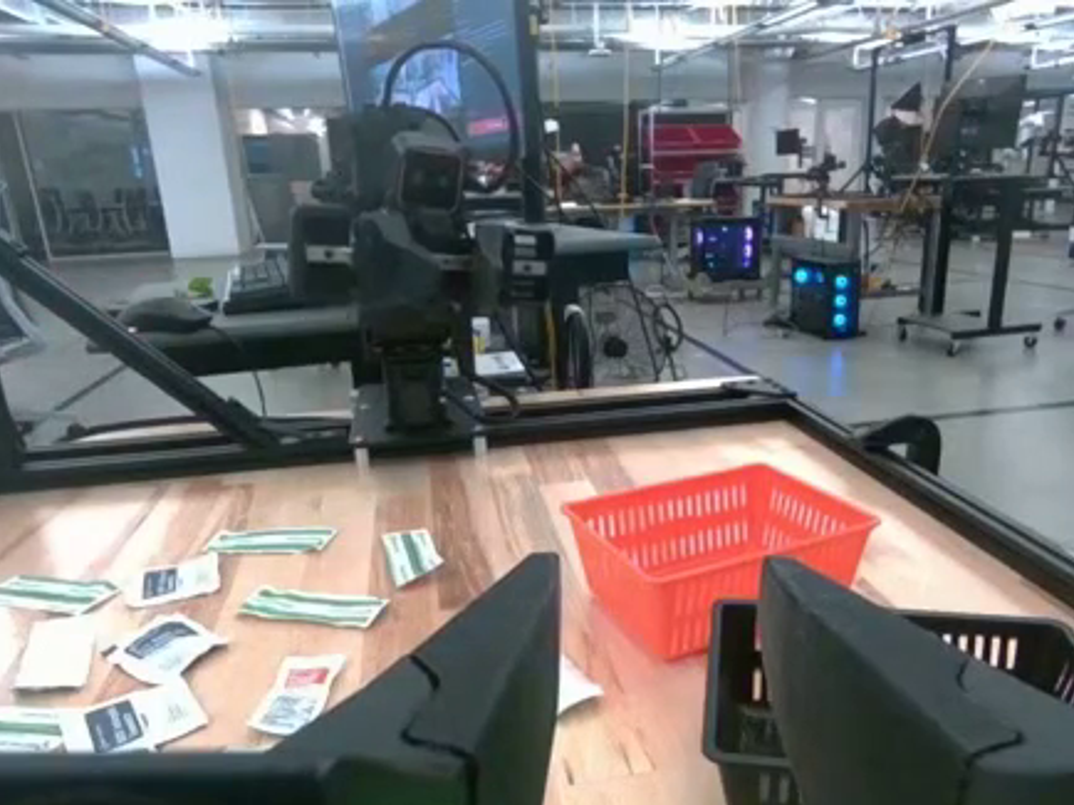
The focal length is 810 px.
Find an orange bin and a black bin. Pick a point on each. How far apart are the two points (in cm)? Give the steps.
Orange bin: at (679, 536), depth ≈ 52.2 cm
Black bin: at (1033, 647), depth ≈ 35.5 cm
Gap across the image ≈ 14.4 cm
Depth gap = 52.2 - 35.5 = 16.7 cm
Straight-line distance = √(gap across the image² + depth gap²) = √(14.4² + 16.7²) = 22.1 cm
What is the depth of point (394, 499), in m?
0.654
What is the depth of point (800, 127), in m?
4.230
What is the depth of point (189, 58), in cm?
351.7
